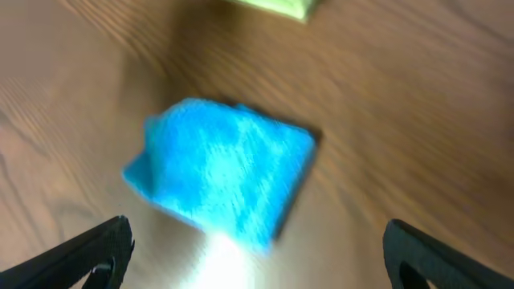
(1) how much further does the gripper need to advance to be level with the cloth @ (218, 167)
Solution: Roughly 14.3 cm ahead of the tips.
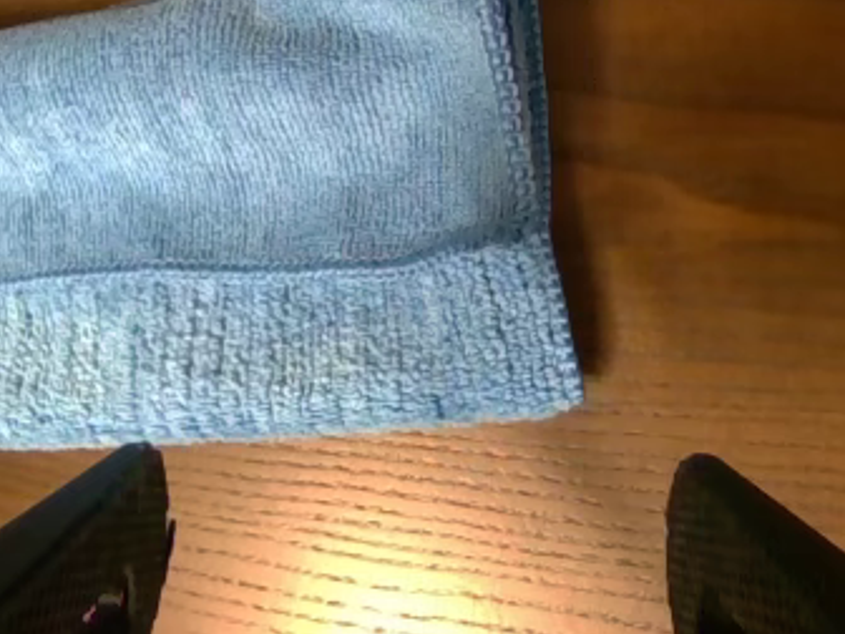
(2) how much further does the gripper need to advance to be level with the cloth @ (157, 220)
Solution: Roughly 10.0 cm ahead of the tips.
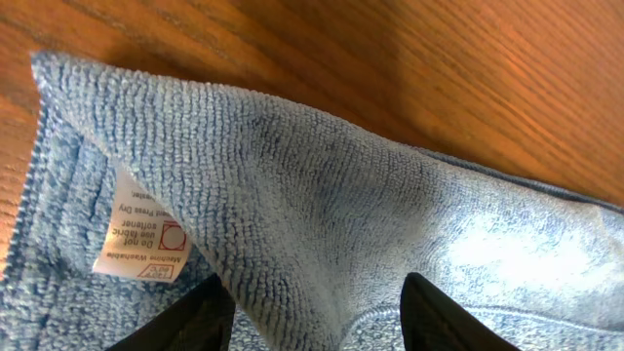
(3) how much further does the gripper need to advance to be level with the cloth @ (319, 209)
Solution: Roughly 2.1 cm ahead of the tips.
